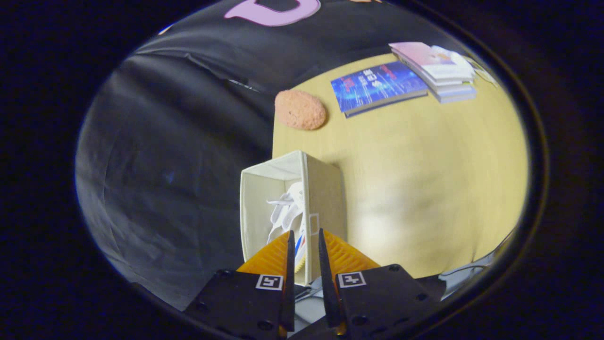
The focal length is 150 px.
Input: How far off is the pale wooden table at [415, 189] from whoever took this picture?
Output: 27 centimetres
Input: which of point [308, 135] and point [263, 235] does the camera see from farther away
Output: Point [308, 135]
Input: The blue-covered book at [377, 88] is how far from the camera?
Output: 31 centimetres
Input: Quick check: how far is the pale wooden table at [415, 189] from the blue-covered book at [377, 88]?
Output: 30 centimetres
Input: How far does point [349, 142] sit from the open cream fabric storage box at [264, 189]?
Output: 26 centimetres
